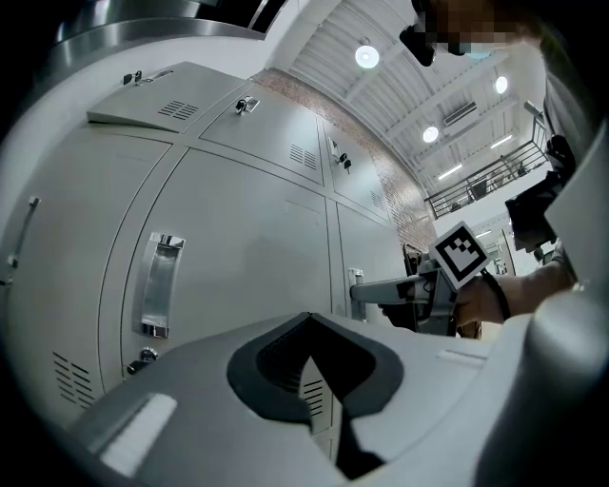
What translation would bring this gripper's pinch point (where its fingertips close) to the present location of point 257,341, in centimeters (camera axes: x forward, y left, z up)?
(-4.6, 3.4, 0.1)

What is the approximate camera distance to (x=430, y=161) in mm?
4152

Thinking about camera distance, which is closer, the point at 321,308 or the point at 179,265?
the point at 179,265

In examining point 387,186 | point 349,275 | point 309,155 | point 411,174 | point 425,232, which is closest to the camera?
point 349,275

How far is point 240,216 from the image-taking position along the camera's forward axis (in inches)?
7.07

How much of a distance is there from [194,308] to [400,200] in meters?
2.635

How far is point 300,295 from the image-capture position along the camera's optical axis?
0.186 m

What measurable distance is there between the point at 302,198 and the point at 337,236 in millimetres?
97

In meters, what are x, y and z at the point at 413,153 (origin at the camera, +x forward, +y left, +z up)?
(4.110, -3.984, 3.269)

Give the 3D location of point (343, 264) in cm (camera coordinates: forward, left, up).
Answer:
(25.2, -6.8, -4.3)

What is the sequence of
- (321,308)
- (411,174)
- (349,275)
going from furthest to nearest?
(411,174)
(349,275)
(321,308)

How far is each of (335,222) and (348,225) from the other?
0.129 feet

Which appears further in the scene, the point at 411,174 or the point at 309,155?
the point at 411,174

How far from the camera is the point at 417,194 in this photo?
11.283 ft

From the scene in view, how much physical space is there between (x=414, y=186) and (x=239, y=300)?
509.9 cm

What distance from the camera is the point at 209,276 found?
136 mm

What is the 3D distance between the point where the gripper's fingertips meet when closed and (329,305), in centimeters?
10.8

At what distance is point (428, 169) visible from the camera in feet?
14.594

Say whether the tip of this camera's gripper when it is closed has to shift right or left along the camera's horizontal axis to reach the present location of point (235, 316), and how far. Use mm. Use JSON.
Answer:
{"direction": "left", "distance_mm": 84}

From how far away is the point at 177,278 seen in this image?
0.116 m

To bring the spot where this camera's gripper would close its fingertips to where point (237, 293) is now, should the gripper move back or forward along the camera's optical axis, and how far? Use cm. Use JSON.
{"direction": "forward", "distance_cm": 3.6}

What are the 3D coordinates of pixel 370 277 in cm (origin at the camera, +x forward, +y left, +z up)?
(28.2, -13.5, -7.6)

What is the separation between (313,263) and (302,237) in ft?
0.148

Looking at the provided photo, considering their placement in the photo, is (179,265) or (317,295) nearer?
(179,265)

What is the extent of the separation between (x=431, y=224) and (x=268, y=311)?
4830 mm

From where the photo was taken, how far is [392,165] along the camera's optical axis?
2826mm

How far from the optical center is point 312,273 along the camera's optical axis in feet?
0.688
